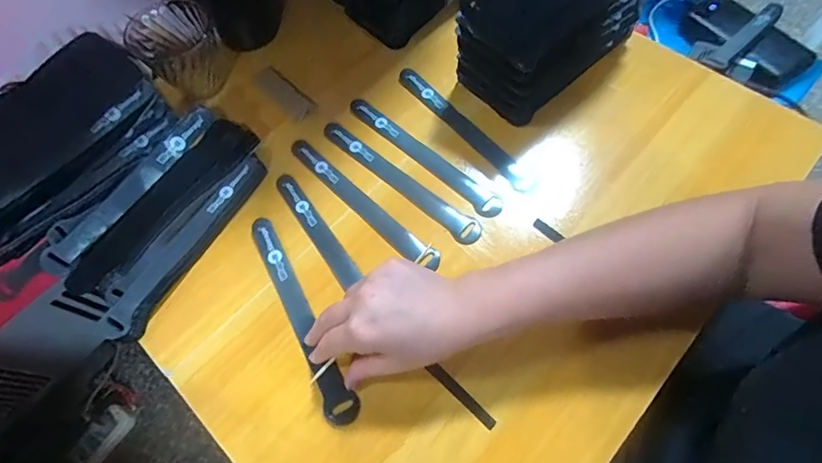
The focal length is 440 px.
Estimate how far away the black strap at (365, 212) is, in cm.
43.8
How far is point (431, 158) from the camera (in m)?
0.44
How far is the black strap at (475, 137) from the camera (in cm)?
45.1
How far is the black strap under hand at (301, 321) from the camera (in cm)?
38.7
